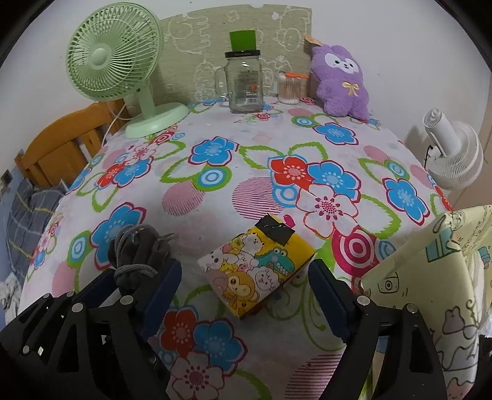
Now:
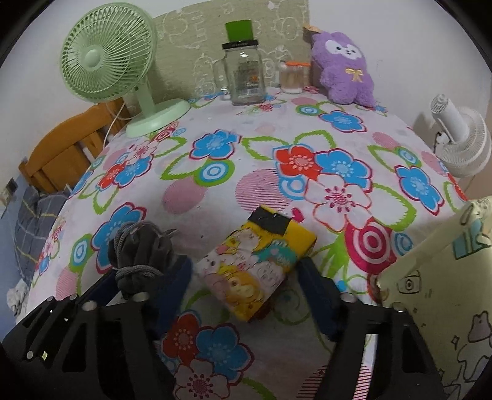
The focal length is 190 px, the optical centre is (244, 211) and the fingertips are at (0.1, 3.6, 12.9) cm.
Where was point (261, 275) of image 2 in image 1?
[258, 278]
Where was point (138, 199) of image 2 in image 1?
[137, 200]
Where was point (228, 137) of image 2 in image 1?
[225, 144]
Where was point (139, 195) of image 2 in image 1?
[139, 196]
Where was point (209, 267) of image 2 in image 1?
[212, 263]
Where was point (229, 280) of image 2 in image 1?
[228, 278]
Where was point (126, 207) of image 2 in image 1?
[126, 206]
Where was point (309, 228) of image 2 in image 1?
[300, 234]
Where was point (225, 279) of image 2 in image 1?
[225, 276]
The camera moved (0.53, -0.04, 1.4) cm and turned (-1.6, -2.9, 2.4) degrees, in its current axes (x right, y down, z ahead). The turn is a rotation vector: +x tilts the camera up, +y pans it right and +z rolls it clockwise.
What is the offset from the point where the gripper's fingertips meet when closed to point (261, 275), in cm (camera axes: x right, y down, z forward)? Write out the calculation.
In image 1: (258, 278)
Lens distortion: small
With the camera's turn undone = (258, 278) rotated by (1.6, 2.9, -2.4) degrees = (270, 272)
Parallax in x = 270 − 261 = 9 px, too small to triangulate
Estimated depth ≈ 10.9 cm
Right of the camera = (x − centre x) × depth / focal length = (261 − 244) × 10.9 / 190 = 1.0 cm
Down from the camera = (y − centre y) × depth / focal length = (275 − 211) × 10.9 / 190 = 3.7 cm
From the fingertips = (right, down, depth) − fingertips = (1.0, 3.7, 10.9) − (0.1, 3.6, 12.9) = (0.9, 0.1, -2.0) cm
If I closed now, would that point be between the fingertips? yes
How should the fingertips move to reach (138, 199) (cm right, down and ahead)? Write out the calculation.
In image 1: (137, 200)
Lens distortion: large, but it mostly cancels out here
With the camera's turn undone = (137, 200) rotated by (1.6, 2.9, -2.4) degrees = (149, 199)
Parallax in x = 149 − 138 = 11 px
Pixels from centre = 149 − 244 = -95 px
Depth = (focal length × move right − pixels from centre × move ahead) / parallax = (190 × 0.53 − (-95) × 1.4) / 11 = (100.7 − (-133)) / 11 = 233.7 / 11 = 21.2 cm
Right of the camera ≈ -13.3 cm
Down from the camera ≈ -1.4 cm
From the fingertips = (right, down, depth) − fingertips = (-13.3, -1.4, 21.2) − (0.1, 3.6, 12.9) = (-13.4, -5.0, 8.3) cm
If I closed now, would that point be between the fingertips? no
